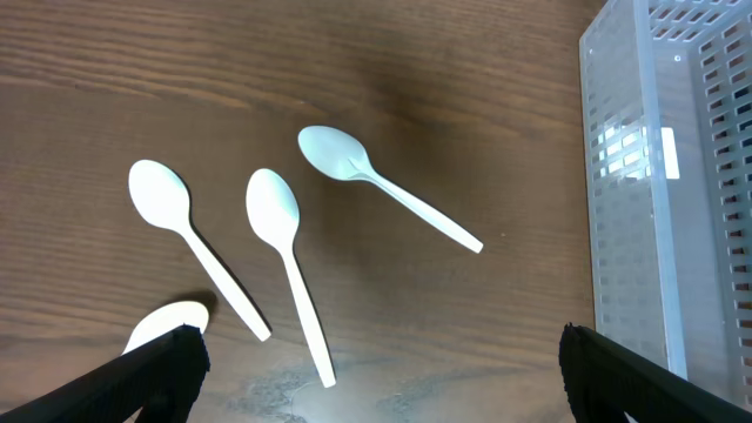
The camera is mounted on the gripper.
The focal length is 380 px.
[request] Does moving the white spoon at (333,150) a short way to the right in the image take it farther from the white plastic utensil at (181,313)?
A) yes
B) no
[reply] A
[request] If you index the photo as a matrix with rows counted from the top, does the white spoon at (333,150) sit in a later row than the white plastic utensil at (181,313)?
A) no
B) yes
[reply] A
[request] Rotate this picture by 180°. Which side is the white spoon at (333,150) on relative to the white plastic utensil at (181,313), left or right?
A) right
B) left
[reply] B
